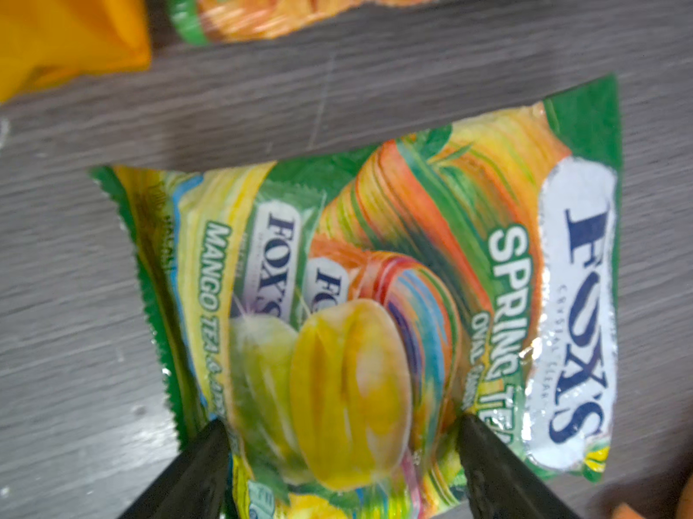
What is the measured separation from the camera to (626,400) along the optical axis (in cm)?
13.5

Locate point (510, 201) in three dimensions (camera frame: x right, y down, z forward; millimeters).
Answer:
(41, -14, 72)

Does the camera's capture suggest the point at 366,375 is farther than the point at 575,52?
No

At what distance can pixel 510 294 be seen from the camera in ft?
0.248

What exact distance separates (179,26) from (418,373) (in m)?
0.106

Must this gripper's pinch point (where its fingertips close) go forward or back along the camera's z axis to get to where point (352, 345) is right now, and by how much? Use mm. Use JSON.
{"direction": "back", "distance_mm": 22}

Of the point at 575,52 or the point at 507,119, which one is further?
the point at 575,52

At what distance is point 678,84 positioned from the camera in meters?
0.109

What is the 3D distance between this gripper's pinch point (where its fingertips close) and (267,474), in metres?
0.027

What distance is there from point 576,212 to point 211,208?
0.093 m

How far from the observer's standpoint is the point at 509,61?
9.9 centimetres

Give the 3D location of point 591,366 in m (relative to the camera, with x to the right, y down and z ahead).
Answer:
(0.072, 0.029, 0.084)

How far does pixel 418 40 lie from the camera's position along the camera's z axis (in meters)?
0.094

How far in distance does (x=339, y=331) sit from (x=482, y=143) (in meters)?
0.057

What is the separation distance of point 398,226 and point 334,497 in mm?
71

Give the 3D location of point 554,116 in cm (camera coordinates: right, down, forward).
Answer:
(5.4, -3.5, 7.5)

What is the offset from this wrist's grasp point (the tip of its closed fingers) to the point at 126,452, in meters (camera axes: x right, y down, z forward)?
(-0.081, 0.015, 0.014)

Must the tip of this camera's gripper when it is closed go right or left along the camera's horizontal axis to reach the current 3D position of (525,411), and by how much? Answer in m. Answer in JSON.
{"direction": "right", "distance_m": 0.051}

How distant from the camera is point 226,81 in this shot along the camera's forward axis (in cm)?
9.0

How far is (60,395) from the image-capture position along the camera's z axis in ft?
0.331

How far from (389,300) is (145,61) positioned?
0.283 feet

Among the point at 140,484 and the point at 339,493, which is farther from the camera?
the point at 140,484

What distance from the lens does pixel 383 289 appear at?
0.073m

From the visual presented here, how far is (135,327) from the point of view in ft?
0.327
